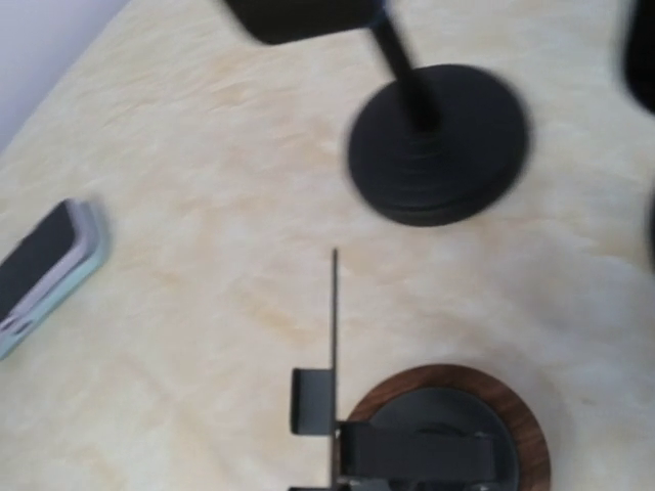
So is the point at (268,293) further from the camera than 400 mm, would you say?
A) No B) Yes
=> A)
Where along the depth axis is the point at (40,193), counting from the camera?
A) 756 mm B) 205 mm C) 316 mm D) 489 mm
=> D)
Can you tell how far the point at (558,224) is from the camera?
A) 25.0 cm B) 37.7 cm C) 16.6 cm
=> A)
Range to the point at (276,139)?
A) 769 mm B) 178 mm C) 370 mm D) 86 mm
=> C)
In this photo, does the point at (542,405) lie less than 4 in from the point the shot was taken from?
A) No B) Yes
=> A)
